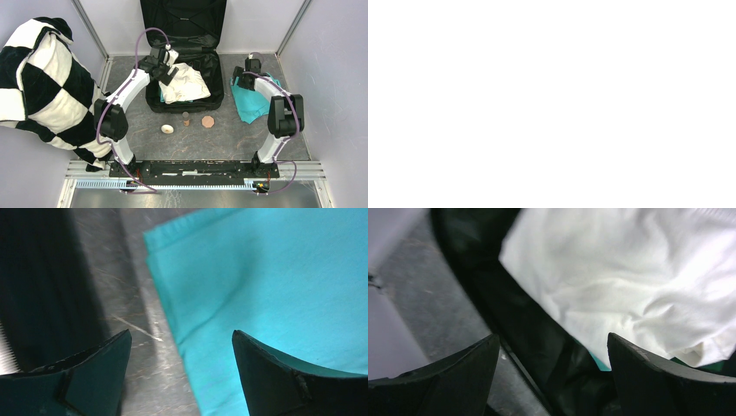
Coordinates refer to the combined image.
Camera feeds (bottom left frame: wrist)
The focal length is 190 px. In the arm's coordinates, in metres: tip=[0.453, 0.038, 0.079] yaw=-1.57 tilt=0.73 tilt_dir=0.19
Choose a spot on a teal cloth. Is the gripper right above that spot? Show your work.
Teal cloth: pixel (269, 277)
Going straight down, the gripper lands at: (191, 317)
Error right in the picture ≈ 0.080 m
Error up in the picture ≈ 0.044 m
Picture right, in the arm's axes = (cos(yaw), sin(yaw)) = (cos(-1.57), sin(-1.57)) = (0.001, -1.000)
Picture up, in the arm's axes = (-sin(yaw), cos(yaw)) = (1.000, 0.001)
Move = error right · picture right + error up · picture up = 0.080 · (0.001, -1.000) + 0.044 · (1.000, 0.001) = (0.044, -0.080) m
Goal = tip + move = (0.453, 0.038) + (0.044, -0.080) = (0.497, -0.042) m
Distance to move = √(0.044² + (-0.080)²) = 0.091 m
Lined up (within 0.02 m)? 0.091 ≥ 0.02, so no
